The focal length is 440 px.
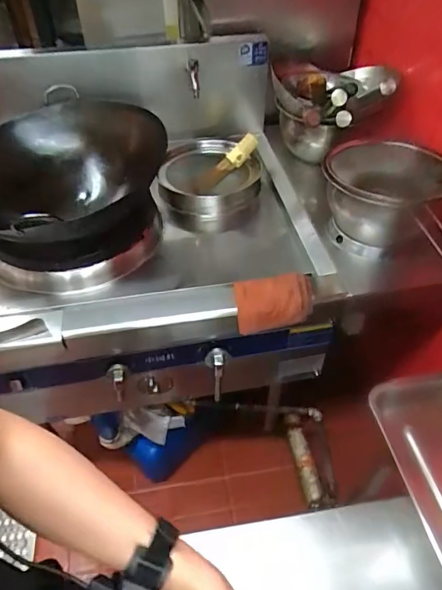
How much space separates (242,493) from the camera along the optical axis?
57.45 inches

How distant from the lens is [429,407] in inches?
28.82

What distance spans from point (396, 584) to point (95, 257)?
83.8cm

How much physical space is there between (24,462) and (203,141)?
1.184 meters

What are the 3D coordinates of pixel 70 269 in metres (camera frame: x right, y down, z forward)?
(-0.349, -0.059, 1.018)

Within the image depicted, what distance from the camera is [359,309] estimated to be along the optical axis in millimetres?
1025

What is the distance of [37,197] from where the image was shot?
121.1cm

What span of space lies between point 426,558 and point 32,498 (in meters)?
0.542

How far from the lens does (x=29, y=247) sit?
1003mm

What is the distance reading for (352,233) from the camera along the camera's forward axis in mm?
1034

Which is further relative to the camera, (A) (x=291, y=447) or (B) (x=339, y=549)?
(A) (x=291, y=447)

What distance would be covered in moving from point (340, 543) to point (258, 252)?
972 millimetres

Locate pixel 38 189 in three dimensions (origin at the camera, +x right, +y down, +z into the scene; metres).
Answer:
(-0.501, -0.290, 1.204)

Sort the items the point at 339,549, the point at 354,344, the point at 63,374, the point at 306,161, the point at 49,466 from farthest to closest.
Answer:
the point at 306,161 > the point at 354,344 > the point at 63,374 > the point at 339,549 > the point at 49,466

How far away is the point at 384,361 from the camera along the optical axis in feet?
3.927

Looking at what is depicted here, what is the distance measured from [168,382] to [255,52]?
3.005ft

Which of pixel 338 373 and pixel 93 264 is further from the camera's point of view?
pixel 338 373

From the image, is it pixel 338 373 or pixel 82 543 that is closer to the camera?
pixel 82 543

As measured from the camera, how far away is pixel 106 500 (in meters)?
0.387

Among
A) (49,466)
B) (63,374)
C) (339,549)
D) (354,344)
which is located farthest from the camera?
(354,344)

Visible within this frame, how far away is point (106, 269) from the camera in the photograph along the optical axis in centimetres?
105.4

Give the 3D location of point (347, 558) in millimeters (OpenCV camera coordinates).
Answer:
(179, 374, 622)

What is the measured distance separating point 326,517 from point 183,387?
0.548m
